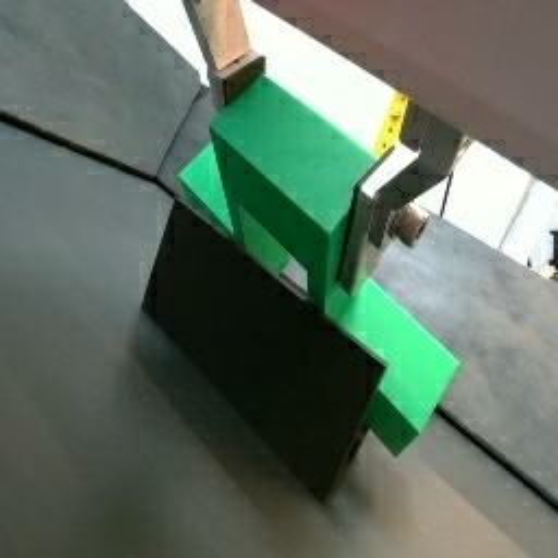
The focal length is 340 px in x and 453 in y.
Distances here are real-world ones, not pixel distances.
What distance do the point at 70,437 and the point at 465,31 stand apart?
0.13 metres

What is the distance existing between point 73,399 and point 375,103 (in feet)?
1.99

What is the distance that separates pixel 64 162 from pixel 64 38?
14.7 cm

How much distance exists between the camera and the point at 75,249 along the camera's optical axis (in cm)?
19.6

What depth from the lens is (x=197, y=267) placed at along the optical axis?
167mm

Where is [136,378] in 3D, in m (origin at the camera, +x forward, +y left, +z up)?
(0.135, 0.054, -0.029)

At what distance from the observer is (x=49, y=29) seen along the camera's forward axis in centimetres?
38.3

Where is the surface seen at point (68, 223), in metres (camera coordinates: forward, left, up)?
(0.220, 0.132, 0.028)

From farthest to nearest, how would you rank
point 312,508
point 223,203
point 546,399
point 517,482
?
point 546,399 > point 517,482 > point 223,203 > point 312,508

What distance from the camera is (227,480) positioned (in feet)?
0.39

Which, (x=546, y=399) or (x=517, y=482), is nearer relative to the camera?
(x=517, y=482)

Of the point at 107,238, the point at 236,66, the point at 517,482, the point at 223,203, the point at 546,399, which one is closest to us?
the point at 236,66

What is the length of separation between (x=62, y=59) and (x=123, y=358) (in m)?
0.38

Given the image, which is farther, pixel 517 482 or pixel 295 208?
pixel 517 482

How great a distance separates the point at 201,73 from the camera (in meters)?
0.75

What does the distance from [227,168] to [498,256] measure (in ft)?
1.22

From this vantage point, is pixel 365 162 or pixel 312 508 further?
pixel 365 162

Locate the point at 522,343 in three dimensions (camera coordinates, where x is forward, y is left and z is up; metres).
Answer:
(0.352, -0.260, -0.048)

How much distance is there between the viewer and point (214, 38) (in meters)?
0.17

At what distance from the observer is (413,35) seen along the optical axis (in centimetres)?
7.8

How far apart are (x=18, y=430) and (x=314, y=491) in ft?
0.33

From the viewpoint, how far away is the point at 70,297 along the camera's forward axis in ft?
0.51

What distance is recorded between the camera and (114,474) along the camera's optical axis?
96 millimetres
